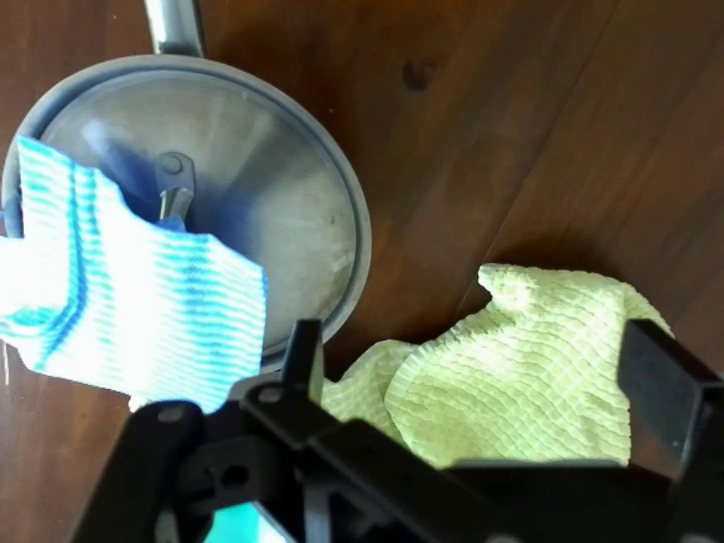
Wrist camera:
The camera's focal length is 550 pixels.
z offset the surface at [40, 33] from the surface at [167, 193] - 54 mm
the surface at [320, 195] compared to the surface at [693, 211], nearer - The surface at [320, 195]
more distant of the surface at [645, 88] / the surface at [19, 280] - The surface at [645, 88]
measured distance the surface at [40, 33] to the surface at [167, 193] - 149 mm
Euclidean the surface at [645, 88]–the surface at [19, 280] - 392 mm
